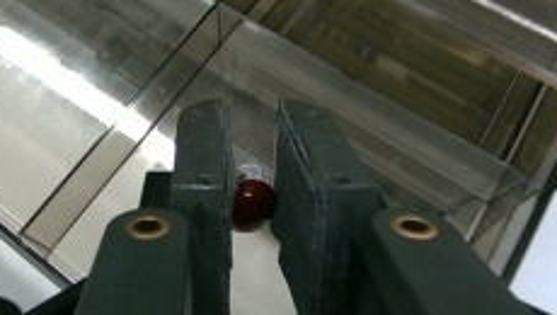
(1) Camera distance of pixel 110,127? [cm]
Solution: Approximately 19.6 cm
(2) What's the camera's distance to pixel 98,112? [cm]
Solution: Approximately 19.9 cm
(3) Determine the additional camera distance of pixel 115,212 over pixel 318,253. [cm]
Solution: Approximately 10.5 cm
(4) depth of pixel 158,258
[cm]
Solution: Approximately 6.5 cm
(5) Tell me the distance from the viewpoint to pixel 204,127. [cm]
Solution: Approximately 9.5 cm
